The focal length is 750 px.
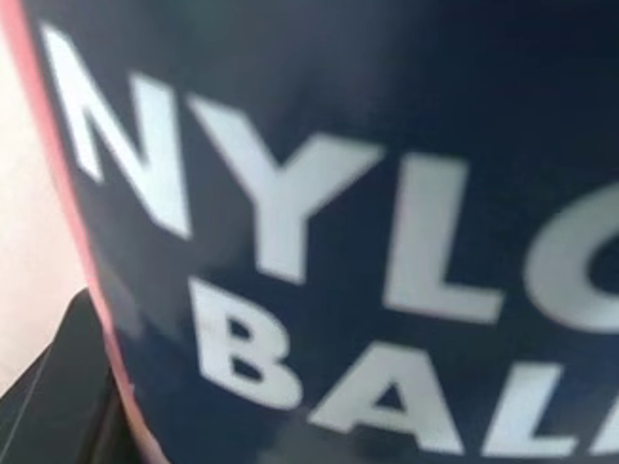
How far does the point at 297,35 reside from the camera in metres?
0.039

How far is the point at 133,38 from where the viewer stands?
4.3 centimetres

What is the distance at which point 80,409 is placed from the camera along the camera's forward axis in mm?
62

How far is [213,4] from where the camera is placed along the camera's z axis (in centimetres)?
3.9

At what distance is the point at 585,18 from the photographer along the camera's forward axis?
1.41 inches

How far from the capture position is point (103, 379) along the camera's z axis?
0.065 m

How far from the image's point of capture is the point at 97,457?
6.0cm

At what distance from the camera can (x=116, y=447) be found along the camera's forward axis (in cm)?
6.3

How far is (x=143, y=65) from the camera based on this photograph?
0.143 ft
